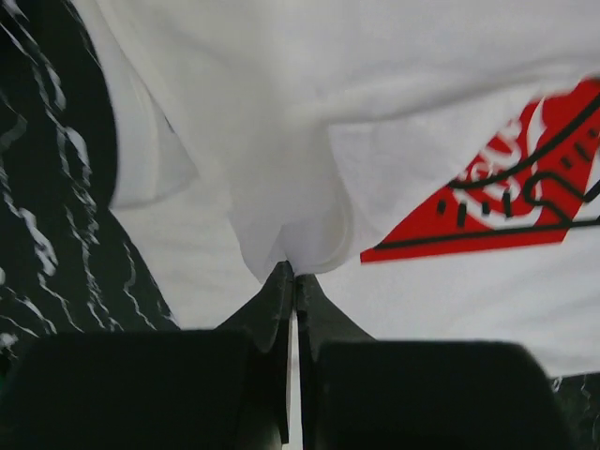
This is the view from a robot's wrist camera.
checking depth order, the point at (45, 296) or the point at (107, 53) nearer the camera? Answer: The point at (107, 53).
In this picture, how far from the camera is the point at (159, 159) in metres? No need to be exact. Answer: 0.26 m.
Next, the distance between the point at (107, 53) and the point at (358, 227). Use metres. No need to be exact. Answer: 0.21 m.
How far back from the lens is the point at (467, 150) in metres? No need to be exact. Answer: 0.26 m.
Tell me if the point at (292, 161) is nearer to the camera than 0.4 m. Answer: Yep.
